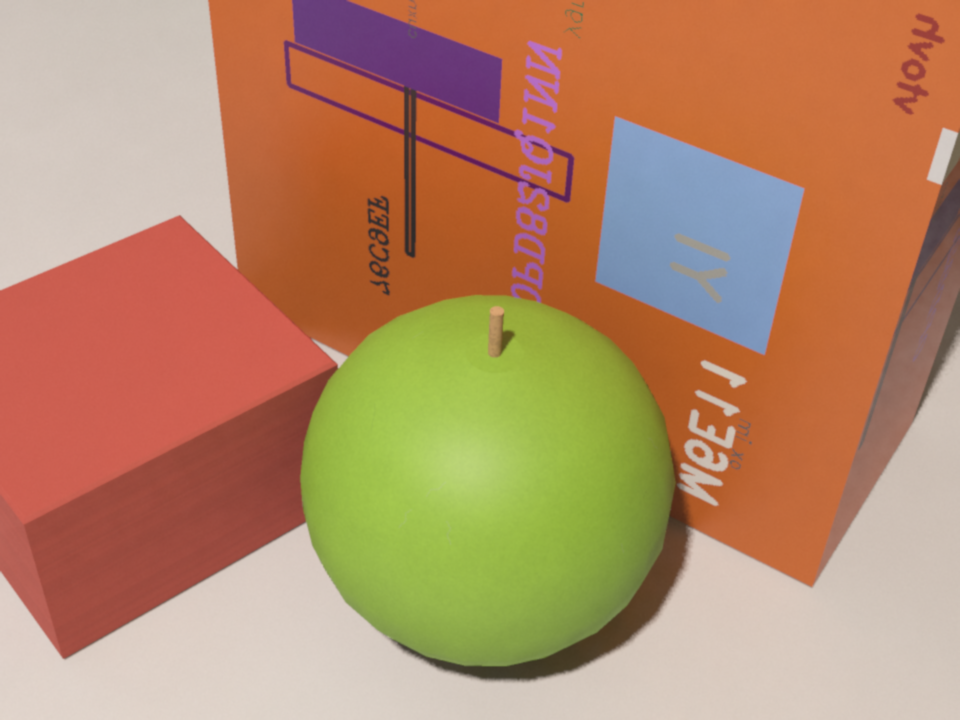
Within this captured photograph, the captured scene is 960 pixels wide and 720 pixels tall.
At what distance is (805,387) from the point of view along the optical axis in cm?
27.1

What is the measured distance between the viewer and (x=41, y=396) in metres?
0.28

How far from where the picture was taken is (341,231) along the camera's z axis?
324 mm

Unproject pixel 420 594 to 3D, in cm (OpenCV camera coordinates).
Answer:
(-1.1, 4.2, 24.9)

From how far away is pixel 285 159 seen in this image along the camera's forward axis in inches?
12.61

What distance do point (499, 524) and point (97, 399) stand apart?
3.49 inches

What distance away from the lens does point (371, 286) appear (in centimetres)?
32.9

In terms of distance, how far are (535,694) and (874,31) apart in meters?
0.14

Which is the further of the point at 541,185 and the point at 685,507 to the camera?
the point at 685,507

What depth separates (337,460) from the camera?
0.836 ft

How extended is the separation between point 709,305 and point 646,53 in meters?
0.05

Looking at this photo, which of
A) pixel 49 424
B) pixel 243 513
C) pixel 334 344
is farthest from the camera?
pixel 334 344

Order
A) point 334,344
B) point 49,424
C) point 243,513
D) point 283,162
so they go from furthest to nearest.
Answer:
point 334,344 → point 283,162 → point 243,513 → point 49,424

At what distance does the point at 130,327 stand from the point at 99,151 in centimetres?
13.7

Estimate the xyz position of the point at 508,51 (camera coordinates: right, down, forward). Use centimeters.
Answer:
(0.5, -5.8, 26.5)

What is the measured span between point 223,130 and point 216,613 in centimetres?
11.2

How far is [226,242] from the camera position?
1.257 ft

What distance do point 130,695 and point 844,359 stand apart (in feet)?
0.51

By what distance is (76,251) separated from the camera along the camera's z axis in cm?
37.8

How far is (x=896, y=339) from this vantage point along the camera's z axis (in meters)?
0.26

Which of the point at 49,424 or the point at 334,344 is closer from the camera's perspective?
the point at 49,424

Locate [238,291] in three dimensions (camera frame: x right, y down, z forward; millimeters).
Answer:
(-52, -15, 302)
